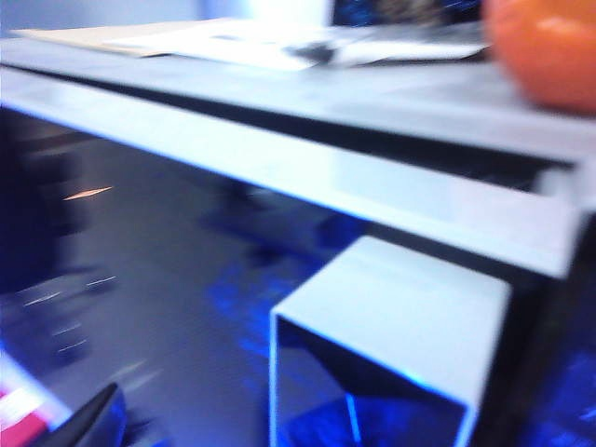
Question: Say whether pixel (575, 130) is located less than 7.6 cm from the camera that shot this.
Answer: nope

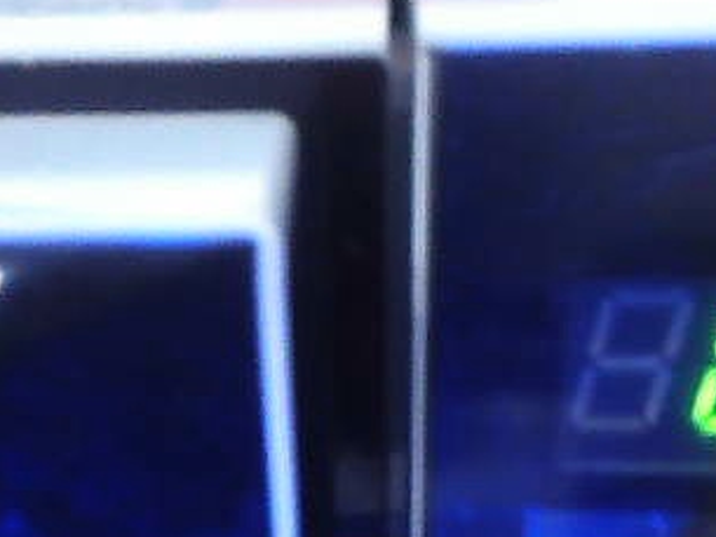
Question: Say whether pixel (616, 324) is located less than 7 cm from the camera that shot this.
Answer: nope

